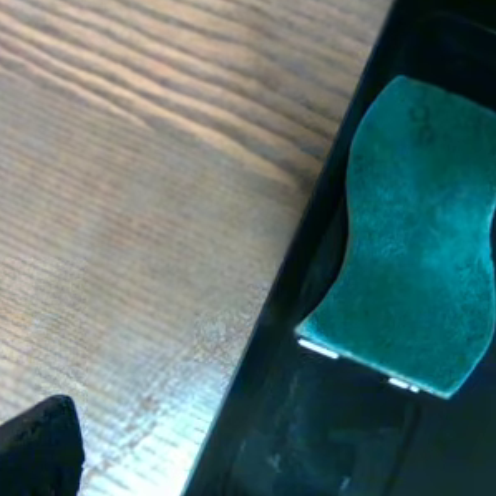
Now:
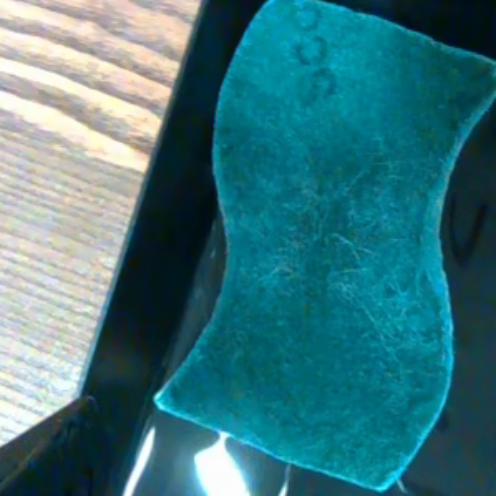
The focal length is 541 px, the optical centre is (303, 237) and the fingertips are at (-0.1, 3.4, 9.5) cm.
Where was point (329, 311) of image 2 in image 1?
[421, 275]
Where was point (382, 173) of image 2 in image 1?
[458, 192]
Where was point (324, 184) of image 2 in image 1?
[423, 196]
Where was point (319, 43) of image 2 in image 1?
[425, 109]
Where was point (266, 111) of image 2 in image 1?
[387, 147]
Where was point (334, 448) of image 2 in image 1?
[419, 363]
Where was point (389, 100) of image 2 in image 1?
[466, 148]
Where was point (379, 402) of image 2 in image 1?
[449, 337]
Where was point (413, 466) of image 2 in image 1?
[466, 382]
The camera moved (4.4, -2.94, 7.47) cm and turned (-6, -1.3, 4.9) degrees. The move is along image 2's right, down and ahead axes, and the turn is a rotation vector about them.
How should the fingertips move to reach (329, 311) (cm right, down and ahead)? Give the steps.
In image 1: (421, 275)
Lens distortion: small
Without the rotation = (421, 275) rotated by (6, 1.3, -4.9) degrees = (434, 208)
Disparity in x = 434 - 329 = 105 px
Pixels from centre = 434 - 303 = 131 px
Depth = (focal length * move right - pixels from centre * move ahead) / disparity = (541 * 4.4 - 131 * 7.47) / 105 = (2380.4 - 978.57) / 105 = 1401.83 / 105 = 13.4 cm
Right of the camera = (x - centre x) * depth / focal length = (329 - 303) * 13.4 / 541 = 0.6 cm
Down from the camera = (y - centre y) * depth / focal length = (311 - 237) * 13.4 / 541 = 1.8 cm
From the fingertips = (right, down, depth) - fingertips = (0.6, 1.8, 13.4) - (-0.1, 3.4, 9.5) = (0.7, -1.6, 3.9) cm
Is that point where the fingertips would close? no
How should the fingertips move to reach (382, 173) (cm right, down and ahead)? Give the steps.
In image 1: (458, 192)
Lens distortion: small
Without the rotation = (458, 192) rotated by (6, 1.3, -4.9) degrees = (467, 120)
Disparity in x = 467 - 382 = 85 px
Pixels from centre = 467 - 303 = 164 px
Depth = (focal length * move right - pixels from centre * move ahead) / disparity = (541 * 4.4 - 164 * 7.47) / 85 = (2380.4 - 1225.08) / 85 = 1155.32 / 85 = 13.6 cm
Right of the camera = (x - centre x) * depth / focal length = (382 - 303) * 13.6 / 541 = 2.0 cm
Down from the camera = (y - centre y) * depth / focal length = (173 - 237) * 13.6 / 541 = -1.6 cm
From the fingertips = (right, down, depth) - fingertips = (2.0, -1.6, 13.6) - (-0.1, 3.4, 9.5) = (2.1, -5.0, 4.1) cm
Is that point where the fingertips would close? no
